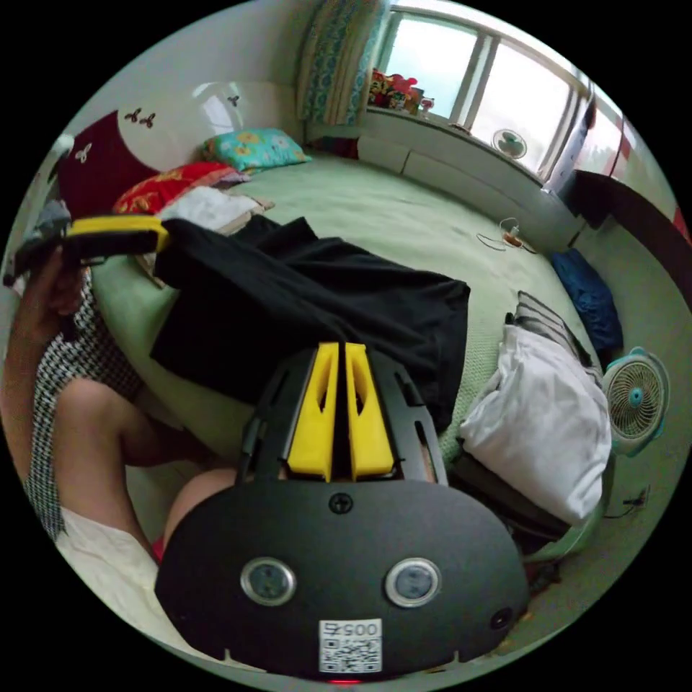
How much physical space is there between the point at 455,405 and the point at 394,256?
32.4 centimetres

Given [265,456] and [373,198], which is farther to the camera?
[373,198]

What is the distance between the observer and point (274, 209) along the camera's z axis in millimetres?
456

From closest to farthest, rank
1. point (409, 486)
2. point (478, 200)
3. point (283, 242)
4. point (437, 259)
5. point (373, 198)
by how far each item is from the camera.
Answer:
point (409, 486) < point (283, 242) < point (437, 259) < point (373, 198) < point (478, 200)

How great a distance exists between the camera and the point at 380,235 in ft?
1.474

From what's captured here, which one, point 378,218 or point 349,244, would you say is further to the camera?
point 378,218

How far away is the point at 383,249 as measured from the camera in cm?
41.3

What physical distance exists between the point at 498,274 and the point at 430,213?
37.3 centimetres

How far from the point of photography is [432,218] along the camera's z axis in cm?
62.6

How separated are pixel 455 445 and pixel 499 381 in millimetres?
92

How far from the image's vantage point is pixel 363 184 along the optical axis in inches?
27.31

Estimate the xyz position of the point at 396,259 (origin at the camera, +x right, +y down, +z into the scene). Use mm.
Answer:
(102, -194, 402)

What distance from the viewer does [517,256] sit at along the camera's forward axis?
638 mm

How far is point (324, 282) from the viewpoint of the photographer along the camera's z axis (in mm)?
314

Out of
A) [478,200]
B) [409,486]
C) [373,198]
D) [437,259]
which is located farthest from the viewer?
[478,200]

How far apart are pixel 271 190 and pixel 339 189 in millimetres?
245

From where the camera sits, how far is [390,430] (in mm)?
70

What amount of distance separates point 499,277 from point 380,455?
2.127ft

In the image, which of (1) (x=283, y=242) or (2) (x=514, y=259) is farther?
(2) (x=514, y=259)

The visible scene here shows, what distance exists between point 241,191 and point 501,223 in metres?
1.407

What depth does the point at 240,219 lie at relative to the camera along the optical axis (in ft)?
1.276

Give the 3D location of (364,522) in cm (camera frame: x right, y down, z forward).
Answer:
(0.4, 4.4, 4.0)

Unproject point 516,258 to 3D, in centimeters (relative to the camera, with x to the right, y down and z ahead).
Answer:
(70.2, -38.4, 61.9)
